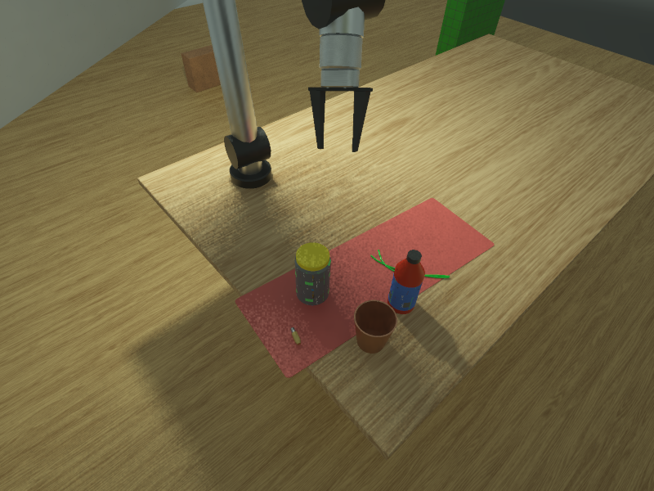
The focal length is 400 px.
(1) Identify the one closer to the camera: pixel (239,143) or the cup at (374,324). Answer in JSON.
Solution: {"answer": "cup at (374,324)"}
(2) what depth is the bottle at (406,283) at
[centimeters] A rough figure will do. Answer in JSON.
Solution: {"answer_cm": 88}
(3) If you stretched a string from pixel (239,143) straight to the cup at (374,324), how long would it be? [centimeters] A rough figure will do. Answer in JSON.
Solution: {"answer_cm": 64}
